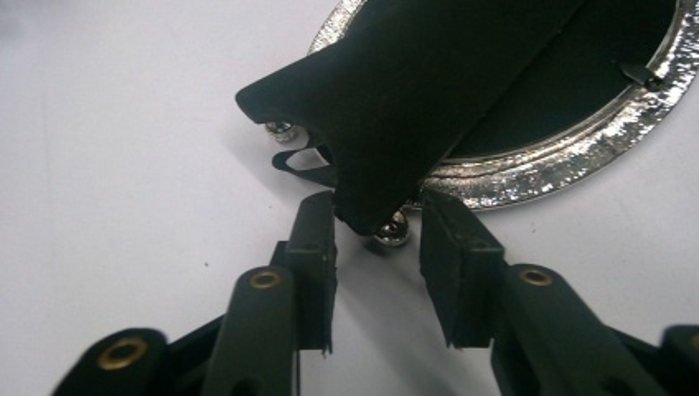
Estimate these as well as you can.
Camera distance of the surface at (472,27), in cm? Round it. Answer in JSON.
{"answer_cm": 12}
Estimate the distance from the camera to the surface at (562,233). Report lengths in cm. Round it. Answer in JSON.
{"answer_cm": 11}
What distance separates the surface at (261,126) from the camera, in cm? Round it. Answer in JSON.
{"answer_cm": 14}
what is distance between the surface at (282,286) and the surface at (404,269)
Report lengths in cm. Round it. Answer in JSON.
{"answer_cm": 6}
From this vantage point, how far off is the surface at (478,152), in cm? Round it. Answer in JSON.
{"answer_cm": 12}
